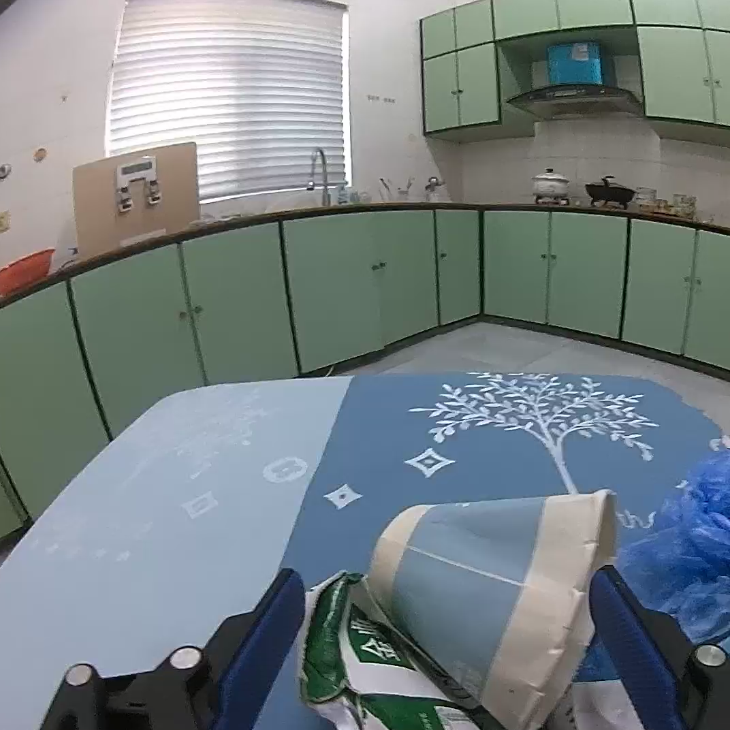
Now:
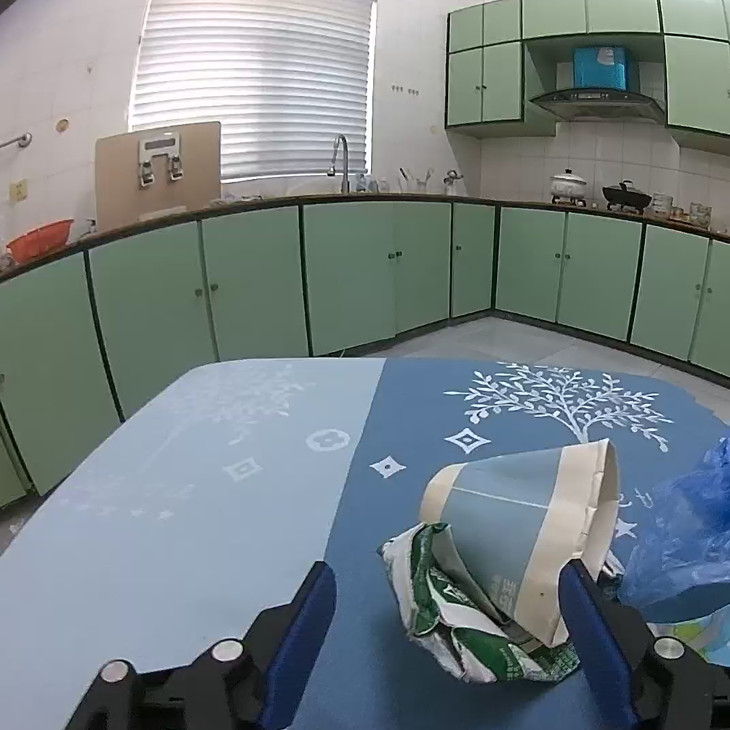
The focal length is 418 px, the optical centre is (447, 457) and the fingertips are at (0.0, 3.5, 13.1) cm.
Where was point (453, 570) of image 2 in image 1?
[380, 623]
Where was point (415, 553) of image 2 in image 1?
[320, 610]
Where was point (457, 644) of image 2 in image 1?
[362, 712]
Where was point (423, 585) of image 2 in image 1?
[330, 645]
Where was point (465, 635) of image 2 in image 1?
[373, 702]
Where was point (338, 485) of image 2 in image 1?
[291, 517]
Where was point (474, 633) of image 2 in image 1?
[386, 699]
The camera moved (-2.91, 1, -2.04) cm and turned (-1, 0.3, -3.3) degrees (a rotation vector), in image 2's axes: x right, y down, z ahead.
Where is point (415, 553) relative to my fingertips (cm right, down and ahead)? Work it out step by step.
Match in image 1: (320, 610)
Lens distortion: too large to triangulate
Estimated depth ≈ 13.4 cm
Right of the camera = (x - centre x) * depth / focal length = (415 - 447) * 13.4 / 418 = -1.0 cm
Down from the camera = (y - centre y) * depth / focal length = (553 - 457) * 13.4 / 418 = 3.1 cm
Offset = (right, down, depth) - fingertips = (-1.0, 3.1, 13.4) - (0.0, 3.5, 13.1) = (-1.0, -0.4, 0.3) cm
Between the fingers? yes
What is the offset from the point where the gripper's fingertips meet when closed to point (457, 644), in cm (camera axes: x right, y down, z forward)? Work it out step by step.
Match in image 1: (362, 712)
Lens distortion: too large to triangulate
Estimated depth ≈ 11.5 cm
Right of the camera ≈ 0.3 cm
Down from the camera ≈ 5.5 cm
Offset = (right, down, depth) - fingertips = (0.3, 5.5, 11.5) - (0.0, 3.5, 13.1) = (0.3, 2.0, -1.6) cm
Between the fingers? maybe
